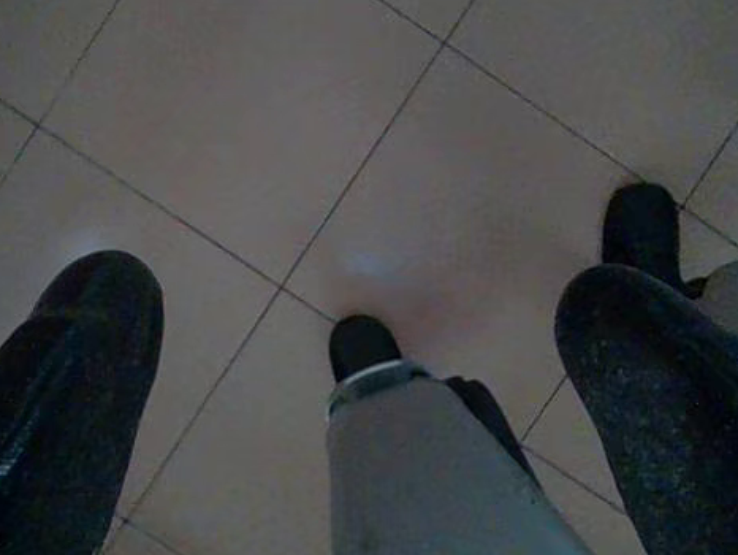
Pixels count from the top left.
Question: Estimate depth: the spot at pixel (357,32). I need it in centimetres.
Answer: 63.1 centimetres.

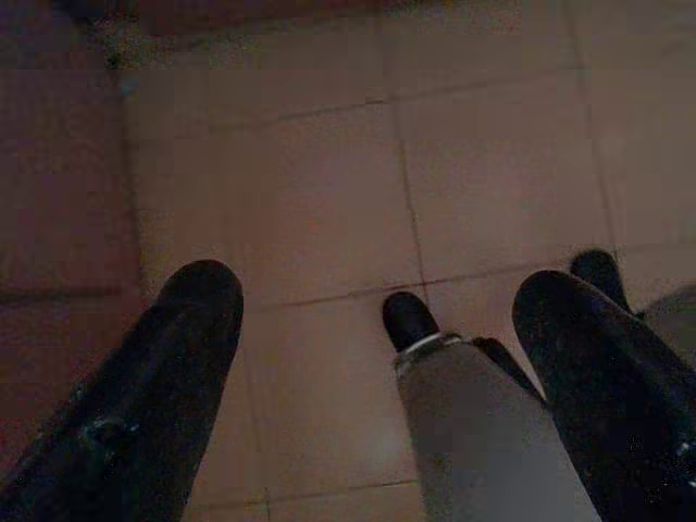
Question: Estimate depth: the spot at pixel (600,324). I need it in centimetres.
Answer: 7.6 centimetres.

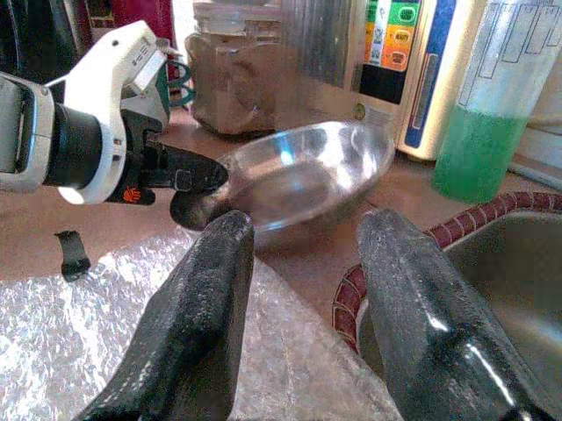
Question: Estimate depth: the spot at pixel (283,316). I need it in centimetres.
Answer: 17.5 centimetres.

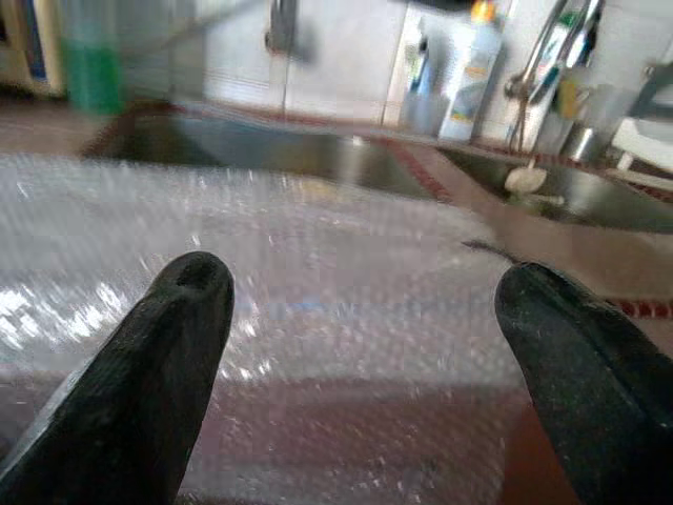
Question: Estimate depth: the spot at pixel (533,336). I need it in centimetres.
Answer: 8.8 centimetres.

